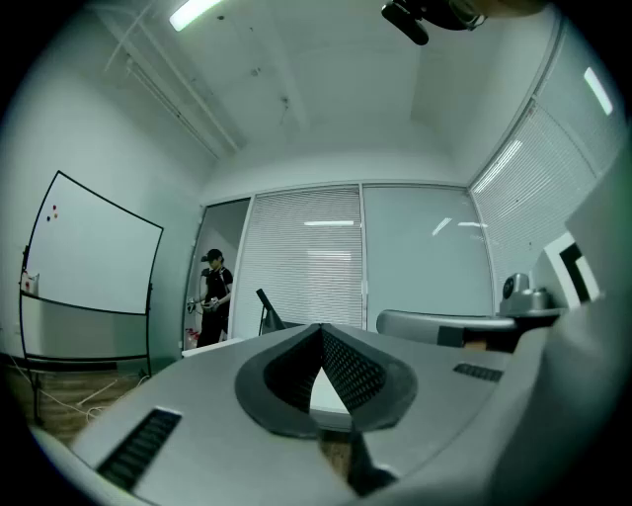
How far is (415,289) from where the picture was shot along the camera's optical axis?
110.6cm

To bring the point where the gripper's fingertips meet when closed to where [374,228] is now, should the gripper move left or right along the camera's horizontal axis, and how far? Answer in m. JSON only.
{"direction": "right", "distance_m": 0.518}

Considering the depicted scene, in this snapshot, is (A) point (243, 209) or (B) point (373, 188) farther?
(A) point (243, 209)

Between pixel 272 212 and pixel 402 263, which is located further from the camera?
pixel 272 212

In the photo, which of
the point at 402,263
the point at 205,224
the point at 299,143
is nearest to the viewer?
the point at 402,263

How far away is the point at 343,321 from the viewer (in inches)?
45.56

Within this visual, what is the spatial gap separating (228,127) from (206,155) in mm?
588

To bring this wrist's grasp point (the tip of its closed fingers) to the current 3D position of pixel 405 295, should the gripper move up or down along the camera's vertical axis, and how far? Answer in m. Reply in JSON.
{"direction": "down", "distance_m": 0.304}

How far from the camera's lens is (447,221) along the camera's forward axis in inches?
46.52

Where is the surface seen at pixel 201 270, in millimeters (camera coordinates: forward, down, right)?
(2026, 290, -1844)

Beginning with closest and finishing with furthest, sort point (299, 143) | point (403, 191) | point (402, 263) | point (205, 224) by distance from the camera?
point (402, 263)
point (403, 191)
point (299, 143)
point (205, 224)

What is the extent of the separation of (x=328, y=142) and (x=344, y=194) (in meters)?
0.889

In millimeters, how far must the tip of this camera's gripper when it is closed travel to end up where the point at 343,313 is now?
1179

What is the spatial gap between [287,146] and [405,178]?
5.296 ft

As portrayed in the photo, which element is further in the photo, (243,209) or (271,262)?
(243,209)

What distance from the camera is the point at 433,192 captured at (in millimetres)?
1287

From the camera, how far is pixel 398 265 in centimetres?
118.5

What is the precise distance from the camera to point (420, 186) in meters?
1.316

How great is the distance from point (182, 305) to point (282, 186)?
2015 mm

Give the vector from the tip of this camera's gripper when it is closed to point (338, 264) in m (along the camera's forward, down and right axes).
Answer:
(1.189, 0.054, 0.175)

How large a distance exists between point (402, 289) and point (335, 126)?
7.577 ft

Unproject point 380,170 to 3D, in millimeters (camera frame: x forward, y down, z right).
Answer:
(1443, -897, 693)

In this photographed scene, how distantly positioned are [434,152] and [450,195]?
2.144 ft

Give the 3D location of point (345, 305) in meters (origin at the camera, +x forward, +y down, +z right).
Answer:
(1.191, 0.449, 0.231)

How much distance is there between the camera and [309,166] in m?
1.648

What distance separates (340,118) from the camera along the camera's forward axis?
1725 mm

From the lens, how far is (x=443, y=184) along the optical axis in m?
1.221
